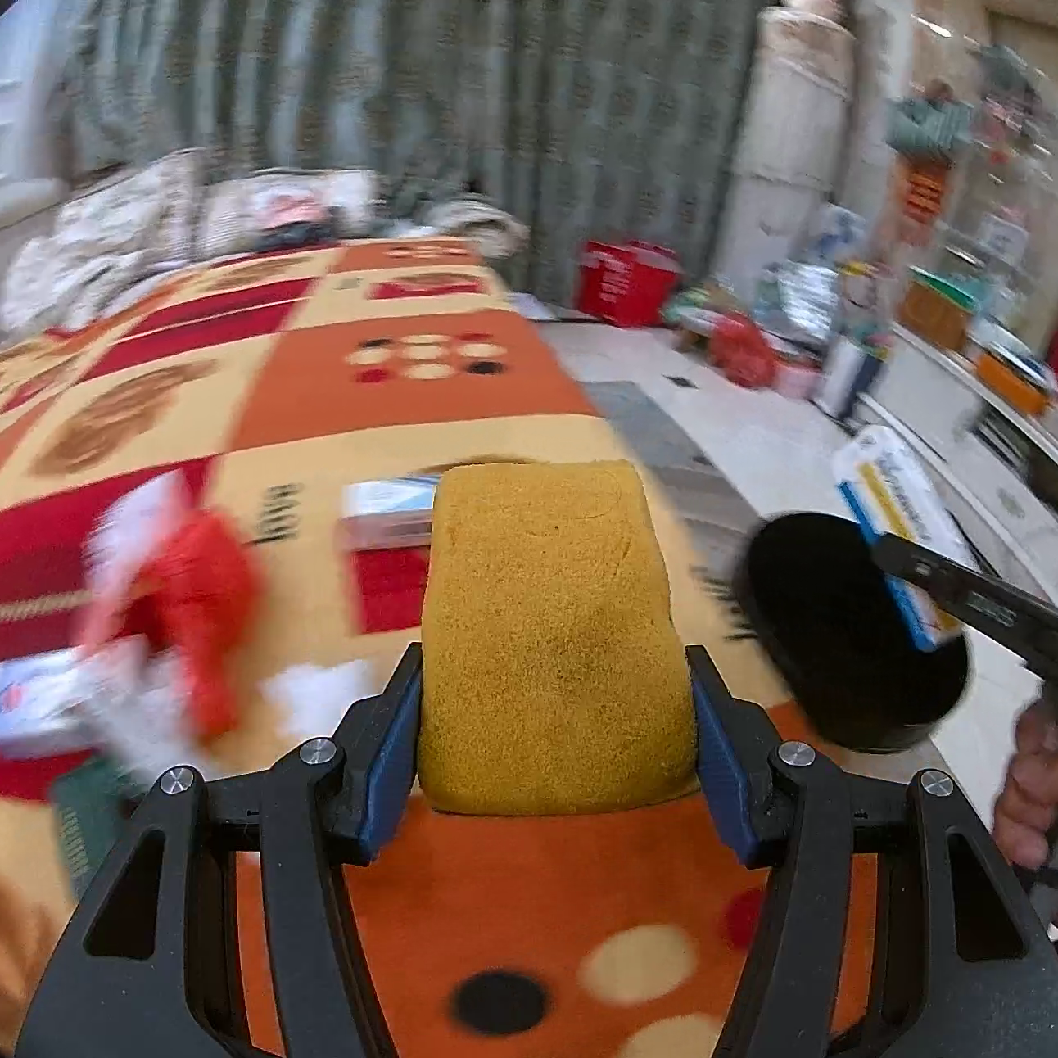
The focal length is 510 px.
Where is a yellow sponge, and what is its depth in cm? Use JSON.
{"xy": [552, 630], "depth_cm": 11.1}
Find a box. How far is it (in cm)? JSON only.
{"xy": [900, 526], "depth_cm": 22.0}
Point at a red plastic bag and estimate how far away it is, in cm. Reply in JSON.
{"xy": [195, 590], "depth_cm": 17.8}
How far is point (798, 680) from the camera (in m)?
0.237
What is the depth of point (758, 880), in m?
0.157
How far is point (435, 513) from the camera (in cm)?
13.1
